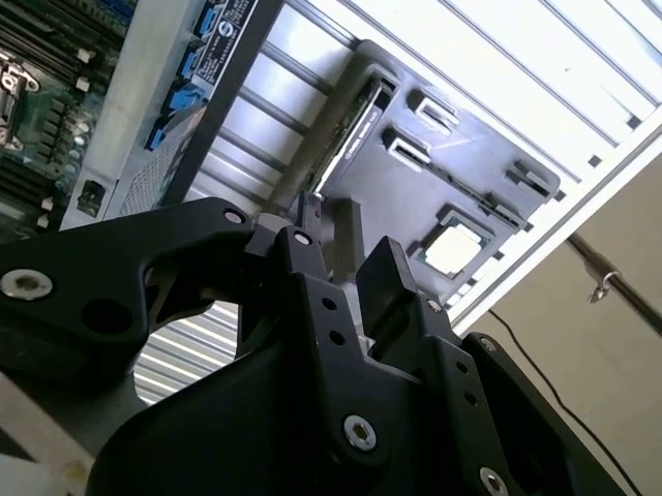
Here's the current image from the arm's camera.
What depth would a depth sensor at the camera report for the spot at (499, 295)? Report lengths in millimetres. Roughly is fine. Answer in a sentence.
The picture puts the spot at (499, 295) at a depth of 437mm.

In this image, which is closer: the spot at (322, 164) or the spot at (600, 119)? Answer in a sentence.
The nearer to the camera, of the spot at (322, 164) and the spot at (600, 119), is the spot at (322, 164).

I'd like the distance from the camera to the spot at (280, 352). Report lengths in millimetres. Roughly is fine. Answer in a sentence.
The range from the camera to the spot at (280, 352) is 80mm.

